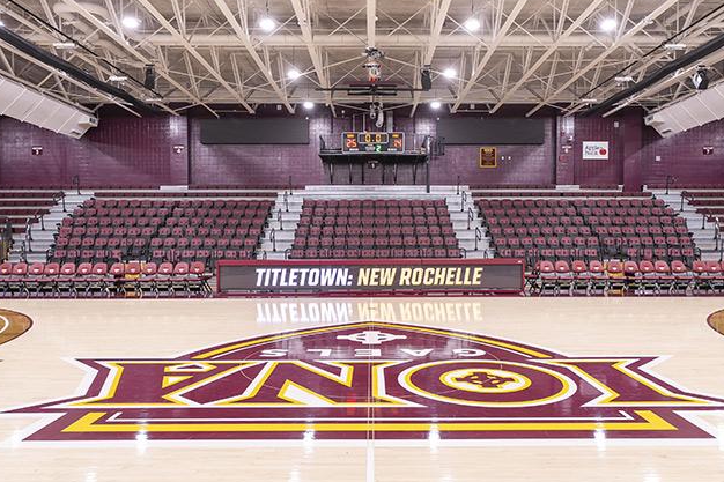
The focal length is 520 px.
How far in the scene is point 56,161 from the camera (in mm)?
22201

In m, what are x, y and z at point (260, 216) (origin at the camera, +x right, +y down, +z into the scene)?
(-3.49, -0.84, 17.99)

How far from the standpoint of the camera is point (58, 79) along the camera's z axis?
16.6 metres

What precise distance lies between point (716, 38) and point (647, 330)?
705cm

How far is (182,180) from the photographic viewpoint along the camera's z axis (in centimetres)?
2192

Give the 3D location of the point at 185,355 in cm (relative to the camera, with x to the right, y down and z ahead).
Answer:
(-239, 156, 709)

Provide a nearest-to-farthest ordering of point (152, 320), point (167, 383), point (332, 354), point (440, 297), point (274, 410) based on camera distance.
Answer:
point (274, 410) < point (167, 383) < point (332, 354) < point (152, 320) < point (440, 297)

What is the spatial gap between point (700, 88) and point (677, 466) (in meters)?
14.3

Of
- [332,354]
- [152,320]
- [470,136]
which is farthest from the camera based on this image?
[470,136]

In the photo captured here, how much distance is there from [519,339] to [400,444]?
13.9ft

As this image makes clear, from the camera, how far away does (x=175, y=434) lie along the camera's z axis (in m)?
4.46

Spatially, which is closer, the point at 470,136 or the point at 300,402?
the point at 300,402

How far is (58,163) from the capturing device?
22.2 metres

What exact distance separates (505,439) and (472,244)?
13.0m

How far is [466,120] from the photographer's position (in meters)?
21.7

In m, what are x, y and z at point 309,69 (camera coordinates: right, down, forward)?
(-1.83, -6.01, 18.19)

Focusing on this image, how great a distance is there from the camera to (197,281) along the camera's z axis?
44.0 ft

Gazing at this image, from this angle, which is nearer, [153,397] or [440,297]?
[153,397]

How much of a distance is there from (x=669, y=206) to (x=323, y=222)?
13.5 m

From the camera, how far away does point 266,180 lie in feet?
72.4

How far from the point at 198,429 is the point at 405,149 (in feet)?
57.1

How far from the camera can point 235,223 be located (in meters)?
17.4

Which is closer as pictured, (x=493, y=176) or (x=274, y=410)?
(x=274, y=410)
